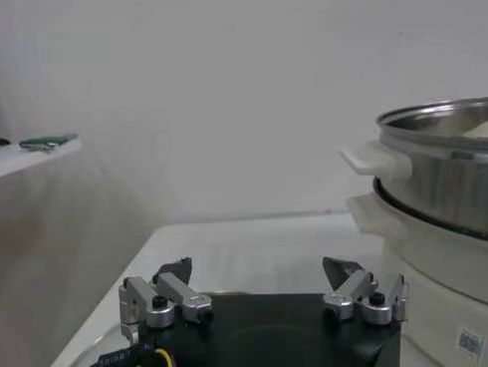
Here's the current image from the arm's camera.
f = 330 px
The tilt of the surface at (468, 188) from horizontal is 89 deg.
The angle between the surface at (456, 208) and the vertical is 1 deg.
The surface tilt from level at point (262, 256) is 0 deg.
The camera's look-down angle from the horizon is 17 deg.
